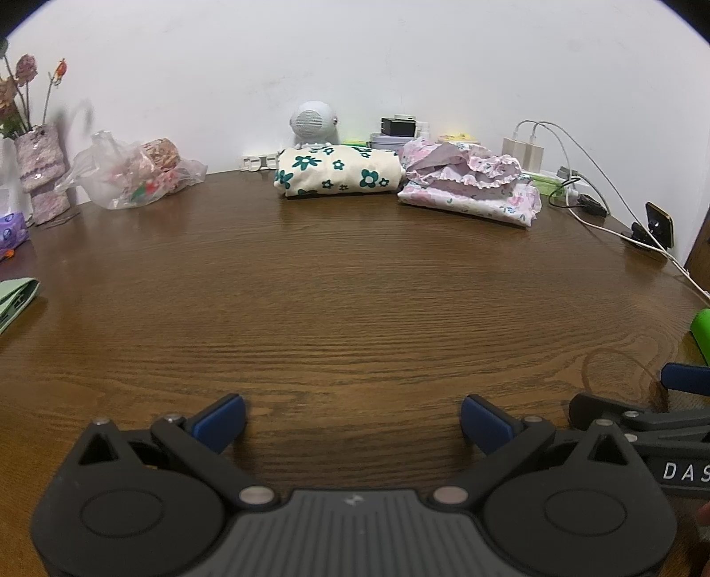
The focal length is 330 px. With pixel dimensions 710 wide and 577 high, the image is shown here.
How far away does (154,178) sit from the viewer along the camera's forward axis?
1.459ft

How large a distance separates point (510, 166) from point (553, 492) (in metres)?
0.370

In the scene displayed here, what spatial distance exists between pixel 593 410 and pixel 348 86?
0.644 m

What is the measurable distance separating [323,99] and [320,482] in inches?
25.29

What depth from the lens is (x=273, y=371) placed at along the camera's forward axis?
0.177 metres

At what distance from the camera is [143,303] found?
0.745ft

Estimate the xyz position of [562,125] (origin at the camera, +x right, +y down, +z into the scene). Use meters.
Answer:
(0.468, -0.439, 0.540)

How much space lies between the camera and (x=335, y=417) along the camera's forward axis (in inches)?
6.12

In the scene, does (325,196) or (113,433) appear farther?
(325,196)

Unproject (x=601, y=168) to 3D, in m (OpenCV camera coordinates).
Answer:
(0.616, -0.378, 0.589)

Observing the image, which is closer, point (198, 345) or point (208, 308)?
point (198, 345)

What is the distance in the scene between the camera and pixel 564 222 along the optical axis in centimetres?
39.3

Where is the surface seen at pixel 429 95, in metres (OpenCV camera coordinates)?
(0.145, -0.442, 0.531)

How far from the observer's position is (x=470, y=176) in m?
0.340

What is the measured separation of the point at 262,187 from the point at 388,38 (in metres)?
0.391

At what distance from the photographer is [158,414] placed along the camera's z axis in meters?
0.149

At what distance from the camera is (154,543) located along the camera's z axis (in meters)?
0.037

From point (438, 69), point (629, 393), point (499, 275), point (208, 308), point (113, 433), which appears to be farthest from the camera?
point (438, 69)

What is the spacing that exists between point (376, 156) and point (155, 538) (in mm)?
446

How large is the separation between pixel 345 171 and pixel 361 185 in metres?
0.028

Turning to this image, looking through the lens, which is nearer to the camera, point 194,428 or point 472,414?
point 194,428

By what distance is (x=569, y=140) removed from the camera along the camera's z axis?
559 millimetres

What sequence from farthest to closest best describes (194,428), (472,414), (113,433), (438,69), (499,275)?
(438,69)
(499,275)
(472,414)
(194,428)
(113,433)
